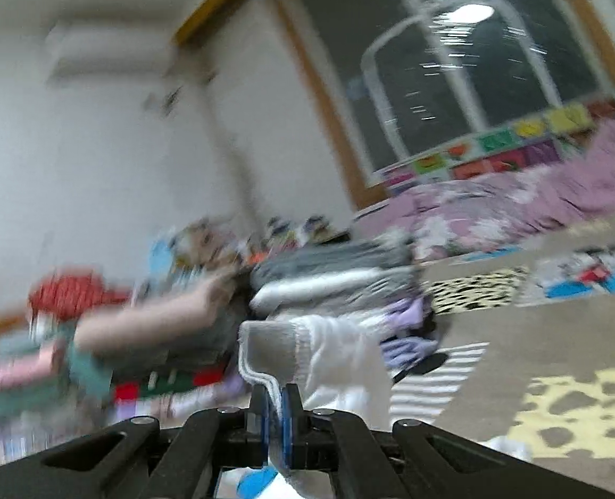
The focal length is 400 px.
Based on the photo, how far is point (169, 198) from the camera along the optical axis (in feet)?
6.923

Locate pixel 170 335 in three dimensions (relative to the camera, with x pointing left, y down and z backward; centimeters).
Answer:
(20.4, 12.6, -55.8)

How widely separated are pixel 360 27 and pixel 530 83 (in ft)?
2.948

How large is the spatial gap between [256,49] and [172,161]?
0.871 metres

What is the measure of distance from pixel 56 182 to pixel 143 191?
1.605ft

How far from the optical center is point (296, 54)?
2.062m

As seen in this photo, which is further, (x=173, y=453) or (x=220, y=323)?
(x=220, y=323)

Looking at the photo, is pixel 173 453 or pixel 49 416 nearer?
pixel 173 453

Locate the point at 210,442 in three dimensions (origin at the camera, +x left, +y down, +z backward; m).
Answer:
(0.020, 0.040, -0.074)

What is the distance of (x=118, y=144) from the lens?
196.8 centimetres

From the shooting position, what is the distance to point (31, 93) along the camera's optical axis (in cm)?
164.3

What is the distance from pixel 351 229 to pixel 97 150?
4.701ft

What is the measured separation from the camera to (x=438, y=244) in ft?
4.516

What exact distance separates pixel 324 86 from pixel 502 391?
1994mm

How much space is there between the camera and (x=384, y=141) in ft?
6.220

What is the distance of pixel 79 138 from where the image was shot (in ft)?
5.932

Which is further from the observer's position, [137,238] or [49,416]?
[137,238]

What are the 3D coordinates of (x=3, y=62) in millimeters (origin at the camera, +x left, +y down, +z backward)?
(1622, -1121, -1540)

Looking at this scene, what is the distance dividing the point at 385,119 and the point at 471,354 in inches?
62.83

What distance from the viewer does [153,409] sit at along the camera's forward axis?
549 millimetres

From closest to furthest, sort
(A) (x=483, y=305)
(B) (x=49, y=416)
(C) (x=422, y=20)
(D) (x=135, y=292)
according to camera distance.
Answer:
(B) (x=49, y=416) < (A) (x=483, y=305) < (D) (x=135, y=292) < (C) (x=422, y=20)

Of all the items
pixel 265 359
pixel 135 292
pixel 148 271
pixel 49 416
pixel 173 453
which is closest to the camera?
pixel 173 453

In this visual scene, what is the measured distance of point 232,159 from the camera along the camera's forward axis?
2543 mm
